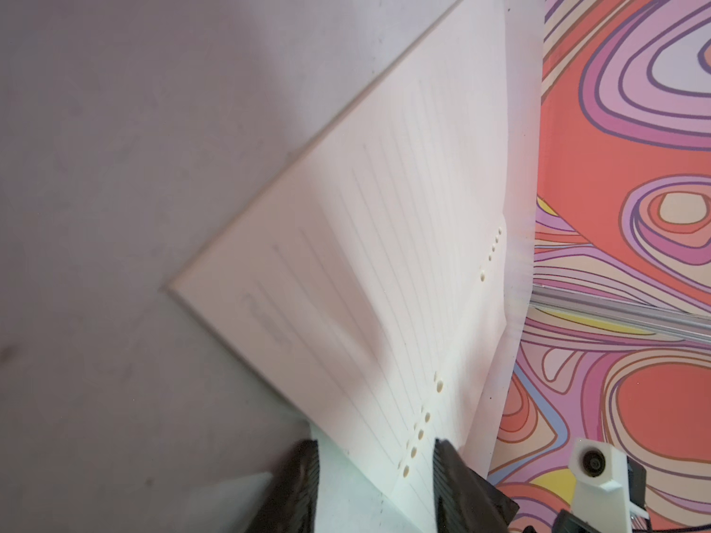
tool tip to the notebook along axis (mm) ... 21
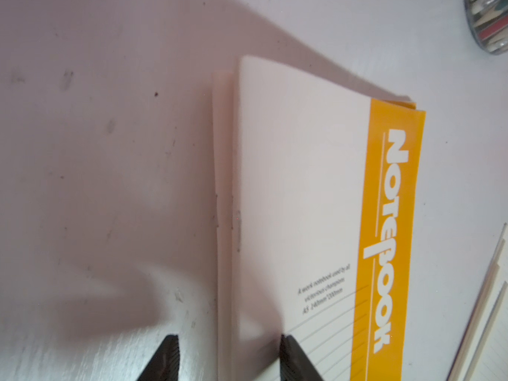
tool tip to the notebook at (316, 149) along axis (mm) ... 44
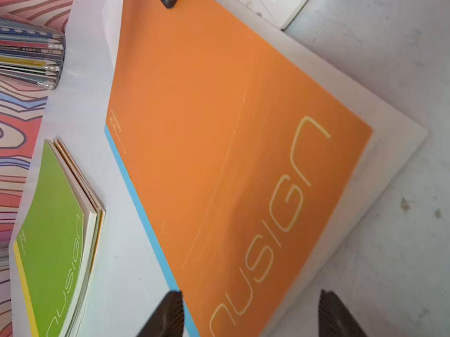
tool tip to the notebook at (55, 245) along axis (mm) ... 168
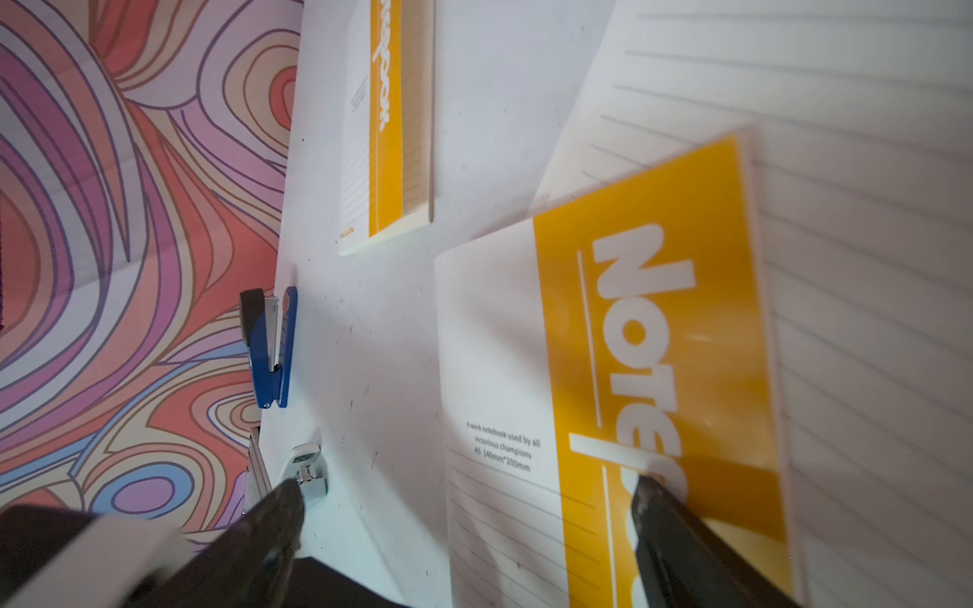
tool tip to the notebook at (846, 81) along axis (mm) ... 34
